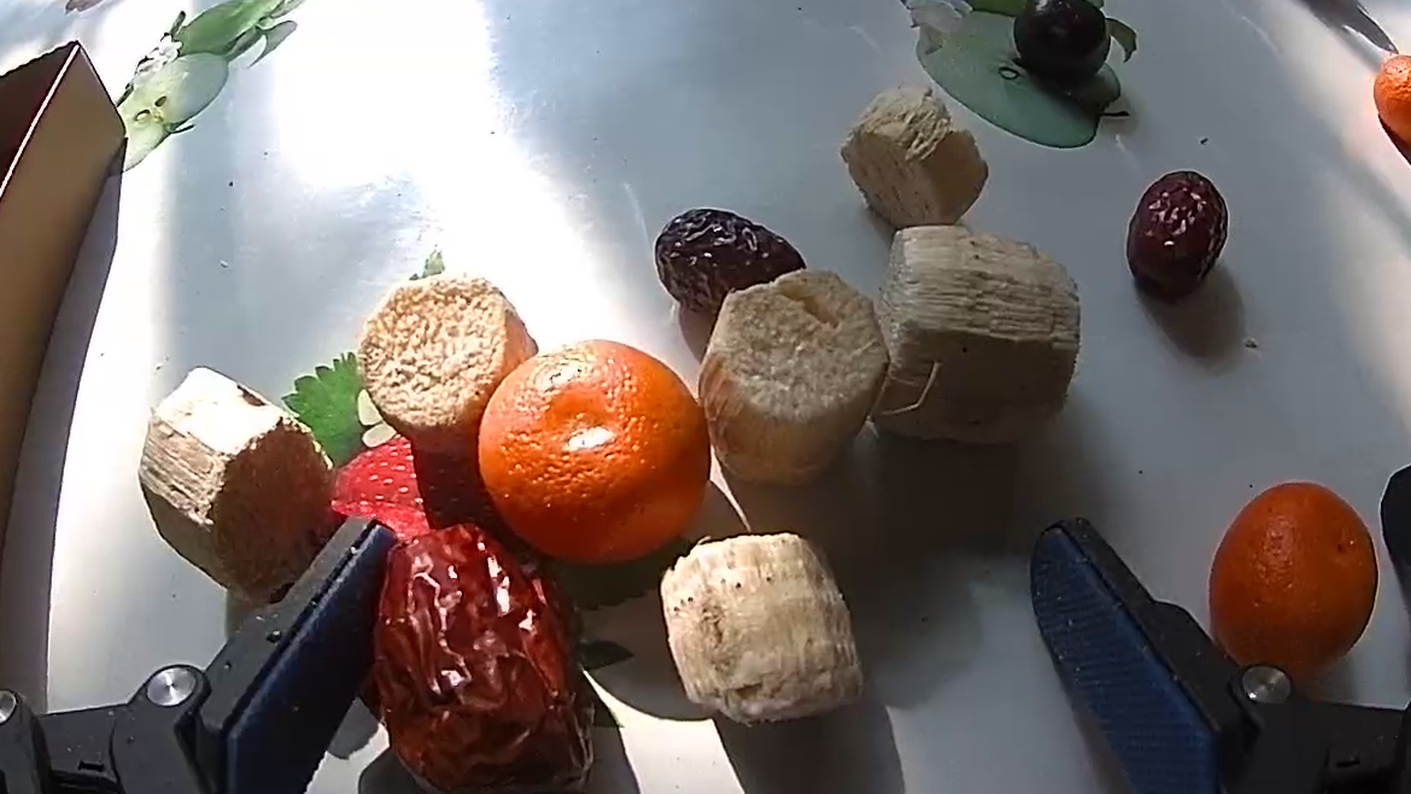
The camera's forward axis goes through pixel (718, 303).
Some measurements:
Report the vector from the camera to the red date as three numbers in millimetres, with axes x right, y down, z forward. [-29, 45, 80]
Give three numbers, x, y, z, in millimetres: the position of the pale cut chunk relative to the camera, with axes x right, y down, z forward. [5, 38, 83]
What are the coordinates, in millimetres, of the mandarin in a camera-centered frame with axes x right, y down, z forward? [-16, 18, 93]
